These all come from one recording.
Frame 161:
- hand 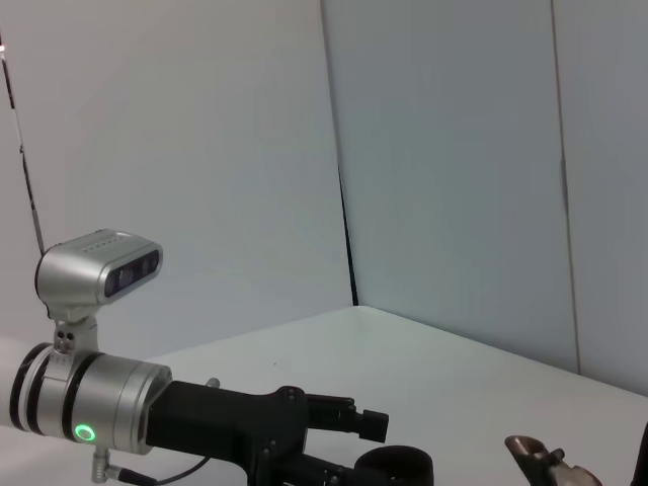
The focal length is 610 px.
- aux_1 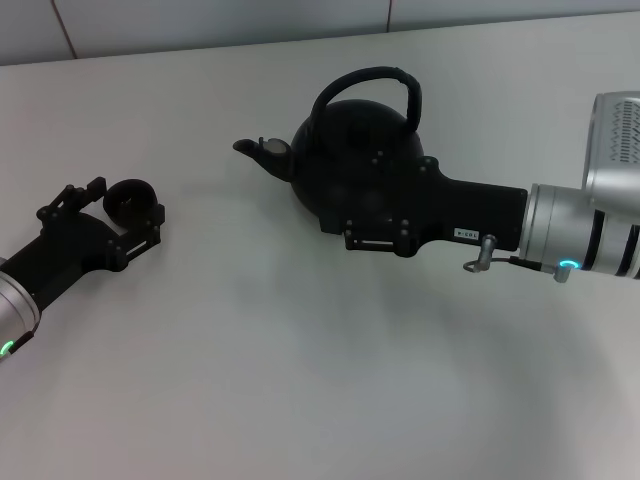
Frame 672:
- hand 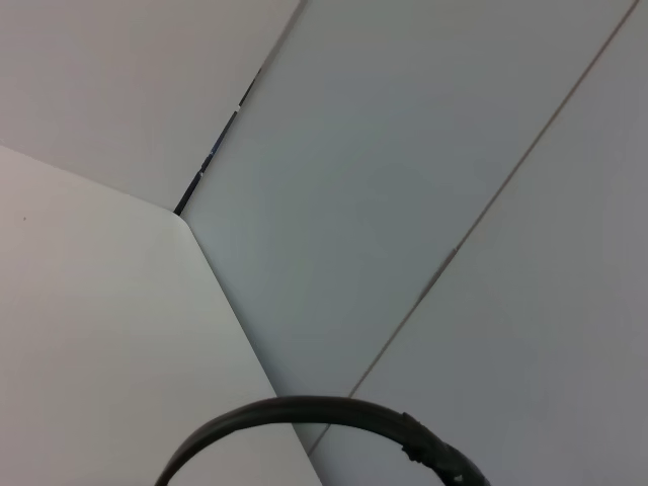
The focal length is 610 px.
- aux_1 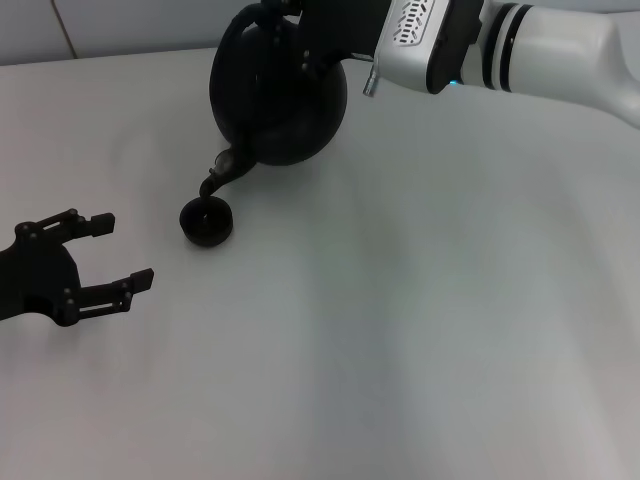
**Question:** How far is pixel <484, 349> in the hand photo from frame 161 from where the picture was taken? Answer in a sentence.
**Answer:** Its depth is about 26.5 inches.

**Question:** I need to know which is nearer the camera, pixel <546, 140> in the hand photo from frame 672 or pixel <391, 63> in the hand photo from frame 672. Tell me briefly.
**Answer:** Closer: pixel <546, 140> in the hand photo from frame 672

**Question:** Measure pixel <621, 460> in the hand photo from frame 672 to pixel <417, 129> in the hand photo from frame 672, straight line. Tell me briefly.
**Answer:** Approximately 11.8 inches.

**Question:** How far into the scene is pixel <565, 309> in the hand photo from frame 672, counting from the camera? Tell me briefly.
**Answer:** Looks like 15.3 inches.

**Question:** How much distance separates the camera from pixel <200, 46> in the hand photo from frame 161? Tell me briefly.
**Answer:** Around 30.9 inches.

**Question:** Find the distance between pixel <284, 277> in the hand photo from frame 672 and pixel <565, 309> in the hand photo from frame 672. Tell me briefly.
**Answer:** Approximately 11.4 inches.

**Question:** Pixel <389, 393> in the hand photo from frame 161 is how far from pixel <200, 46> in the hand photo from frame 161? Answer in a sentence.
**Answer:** I get 19.5 inches.

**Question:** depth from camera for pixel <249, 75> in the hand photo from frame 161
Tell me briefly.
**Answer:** 32.3 inches.

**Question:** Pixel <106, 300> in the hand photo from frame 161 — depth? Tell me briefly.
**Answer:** 12.8 inches from the camera.

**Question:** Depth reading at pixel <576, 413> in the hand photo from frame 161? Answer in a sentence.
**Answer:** I'd say 19.8 inches.

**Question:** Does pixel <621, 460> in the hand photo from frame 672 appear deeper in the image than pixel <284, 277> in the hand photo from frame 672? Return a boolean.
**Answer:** False

